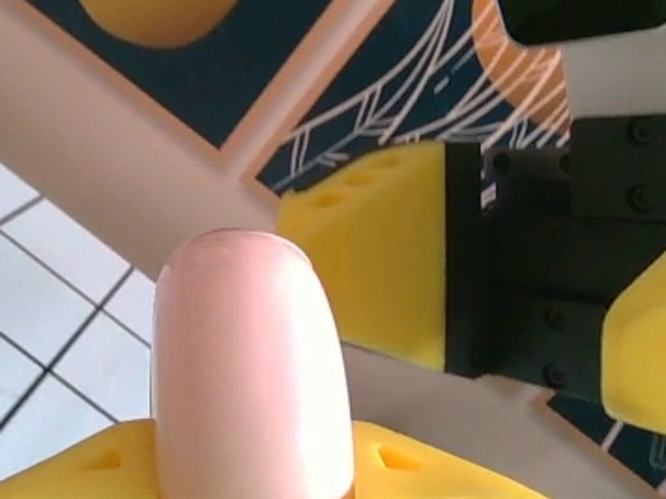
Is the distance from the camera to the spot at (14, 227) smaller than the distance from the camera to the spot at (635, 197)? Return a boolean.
False
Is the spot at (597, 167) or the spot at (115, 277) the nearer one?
spot at (597, 167)
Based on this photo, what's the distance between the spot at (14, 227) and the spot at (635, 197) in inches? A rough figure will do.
19
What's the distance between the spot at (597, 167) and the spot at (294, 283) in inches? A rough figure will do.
5
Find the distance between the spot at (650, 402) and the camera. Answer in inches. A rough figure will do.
4
